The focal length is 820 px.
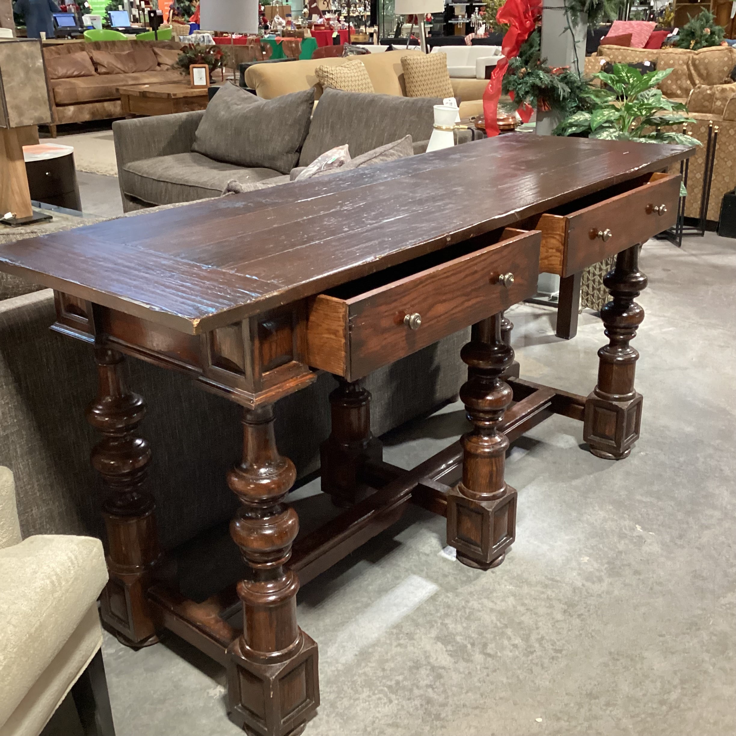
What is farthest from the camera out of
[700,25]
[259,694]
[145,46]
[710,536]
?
[145,46]

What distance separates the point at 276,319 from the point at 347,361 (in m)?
0.11

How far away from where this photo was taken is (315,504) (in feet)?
6.75

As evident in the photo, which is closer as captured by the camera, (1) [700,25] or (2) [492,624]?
(2) [492,624]

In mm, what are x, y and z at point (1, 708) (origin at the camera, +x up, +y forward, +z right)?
(-358, 860, -385)

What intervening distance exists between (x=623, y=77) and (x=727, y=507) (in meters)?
1.92

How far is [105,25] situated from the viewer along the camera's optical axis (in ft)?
40.9

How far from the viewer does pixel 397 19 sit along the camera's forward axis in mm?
13281

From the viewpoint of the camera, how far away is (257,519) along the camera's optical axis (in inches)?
48.5

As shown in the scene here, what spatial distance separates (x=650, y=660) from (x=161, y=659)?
911 mm

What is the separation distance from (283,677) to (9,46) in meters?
2.26

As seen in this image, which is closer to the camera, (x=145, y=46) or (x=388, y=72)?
(x=388, y=72)

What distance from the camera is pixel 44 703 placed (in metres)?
1.02

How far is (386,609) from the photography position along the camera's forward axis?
1668mm

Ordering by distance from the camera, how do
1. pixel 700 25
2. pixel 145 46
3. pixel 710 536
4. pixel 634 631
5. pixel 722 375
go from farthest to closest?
pixel 145 46
pixel 700 25
pixel 722 375
pixel 710 536
pixel 634 631

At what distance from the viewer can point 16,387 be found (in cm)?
143

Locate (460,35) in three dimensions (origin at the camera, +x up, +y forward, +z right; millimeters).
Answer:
(4882, 12016, 1355)

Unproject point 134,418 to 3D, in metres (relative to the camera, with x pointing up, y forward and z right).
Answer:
(-0.09, 1.40, -0.40)

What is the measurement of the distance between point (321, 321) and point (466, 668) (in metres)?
0.76

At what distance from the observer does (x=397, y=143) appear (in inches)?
93.7

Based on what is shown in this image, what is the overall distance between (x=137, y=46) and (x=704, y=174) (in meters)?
7.32

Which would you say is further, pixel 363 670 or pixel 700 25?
pixel 700 25

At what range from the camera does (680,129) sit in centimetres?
448
